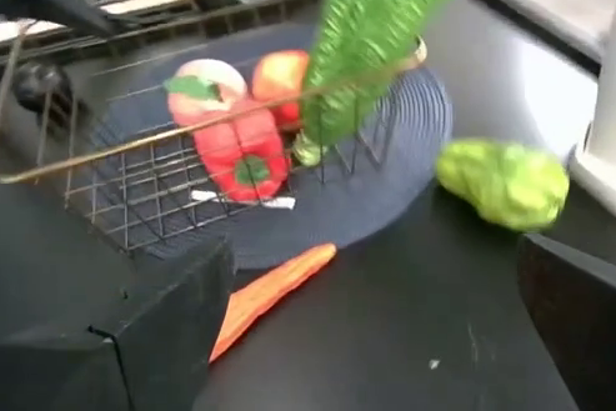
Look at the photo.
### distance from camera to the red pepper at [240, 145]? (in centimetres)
30.7 centimeters

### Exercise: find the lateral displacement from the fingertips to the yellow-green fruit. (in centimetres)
right 10.7 centimeters

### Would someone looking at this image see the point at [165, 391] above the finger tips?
no

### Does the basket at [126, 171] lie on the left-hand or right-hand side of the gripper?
left

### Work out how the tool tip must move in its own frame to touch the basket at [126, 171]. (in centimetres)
left 22.2 centimeters, then down 7.0 centimeters, then forward 27.8 centimeters

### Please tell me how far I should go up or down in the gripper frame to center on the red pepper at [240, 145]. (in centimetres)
down 2.4 centimeters

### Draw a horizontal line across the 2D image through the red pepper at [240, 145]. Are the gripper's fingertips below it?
yes

